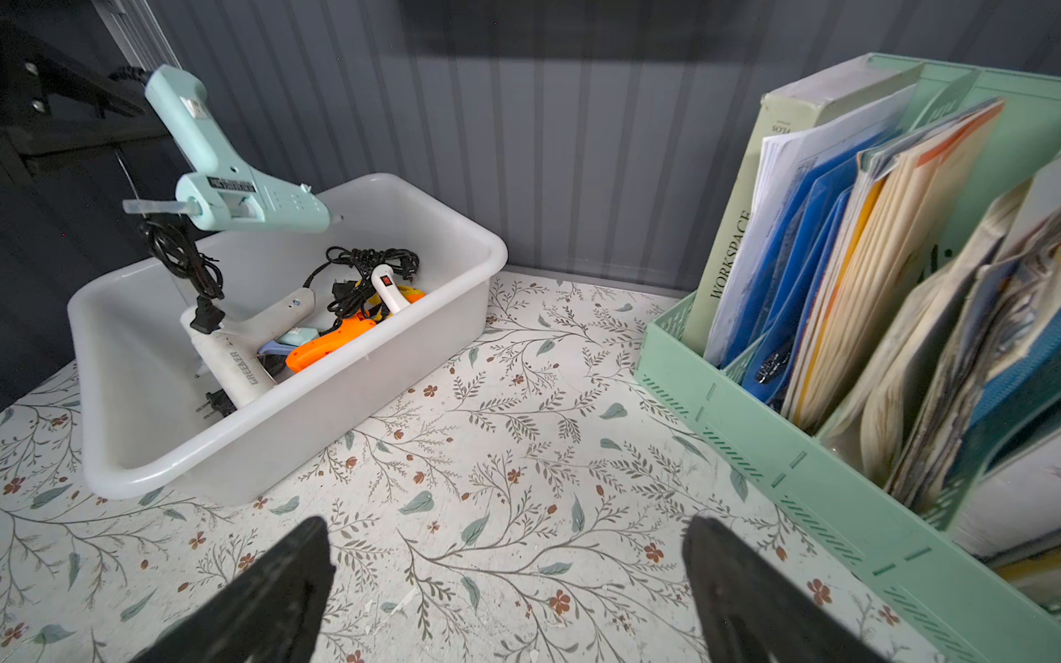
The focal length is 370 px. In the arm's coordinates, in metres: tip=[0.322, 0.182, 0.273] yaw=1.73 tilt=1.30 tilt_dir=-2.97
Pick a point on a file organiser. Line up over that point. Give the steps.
File organiser: pixel (746, 413)
Where the gripper would land: below the image
Error right in the image ≈ 0.198 m
Error up in the image ≈ 0.163 m
Image right, in the arm's axes = (cos(yaw), sin(yaw)) = (cos(1.73), sin(1.73)) = (-0.159, 0.987)
Image up, in the arm's axes = (-sin(yaw), cos(yaw)) = (-0.987, -0.159)
Move = error right · image right + error up · image up = 0.198 · (-0.159, 0.987) + 0.163 · (-0.987, -0.159) = (-0.192, 0.170) m
Goal = tip + move = (0.322, 0.182) + (-0.192, 0.170) = (0.130, 0.352) m
Distance to move = √((-0.192)² + 0.170²) = 0.256 m
Already lined up (within 0.02 m)? 0.256 ≥ 0.02, so no
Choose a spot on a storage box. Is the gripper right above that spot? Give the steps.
Storage box: pixel (345, 420)
Where the gripper would land: below the image
Error right in the image ≈ -0.194 m
Error up in the image ≈ 0.195 m
Image right, in the arm's axes = (cos(yaw), sin(yaw)) = (cos(1.73), sin(1.73)) = (-0.159, 0.987)
Image up, in the arm's axes = (-sin(yaw), cos(yaw)) = (-0.987, -0.159)
Move = error right · image right + error up · image up = -0.194 · (-0.159, 0.987) + 0.195 · (-0.987, -0.159) = (-0.162, -0.222) m
Goal = tip + move = (0.322, 0.182) + (-0.162, -0.222) = (0.160, -0.040) m
Distance to move = √((-0.162)² + (-0.222)²) = 0.275 m
Lined up (within 0.02 m)? 0.275 ≥ 0.02, so no
